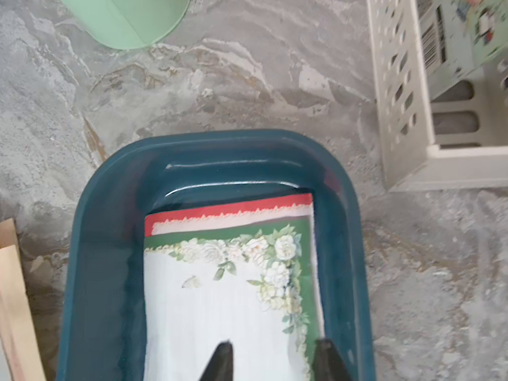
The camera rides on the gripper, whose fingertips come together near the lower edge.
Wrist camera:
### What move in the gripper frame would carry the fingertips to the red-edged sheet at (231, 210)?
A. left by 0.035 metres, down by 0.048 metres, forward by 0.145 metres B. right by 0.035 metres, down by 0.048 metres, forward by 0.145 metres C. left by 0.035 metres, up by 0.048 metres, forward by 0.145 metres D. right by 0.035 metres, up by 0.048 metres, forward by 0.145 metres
A.

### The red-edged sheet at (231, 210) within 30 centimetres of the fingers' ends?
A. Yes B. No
A.

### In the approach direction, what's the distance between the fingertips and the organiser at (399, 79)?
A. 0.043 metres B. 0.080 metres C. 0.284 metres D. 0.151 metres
D.

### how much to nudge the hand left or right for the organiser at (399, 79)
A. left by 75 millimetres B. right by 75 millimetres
B.

